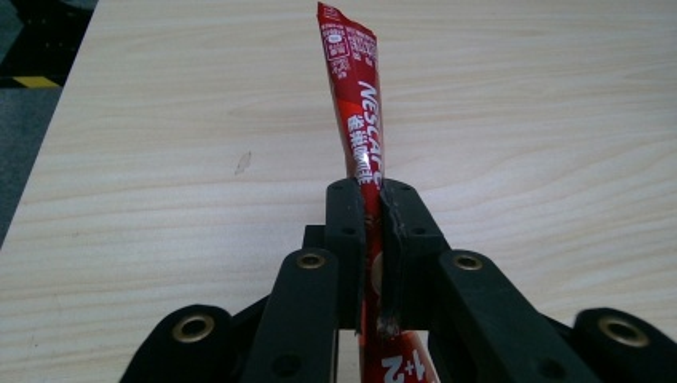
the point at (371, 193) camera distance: 10.6 cm
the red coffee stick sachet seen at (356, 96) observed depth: 11.4 cm
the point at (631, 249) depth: 17.6 cm
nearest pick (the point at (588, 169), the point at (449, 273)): the point at (449, 273)
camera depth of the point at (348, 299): 7.9 cm
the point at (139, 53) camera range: 23.8 cm
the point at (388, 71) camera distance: 24.0 cm
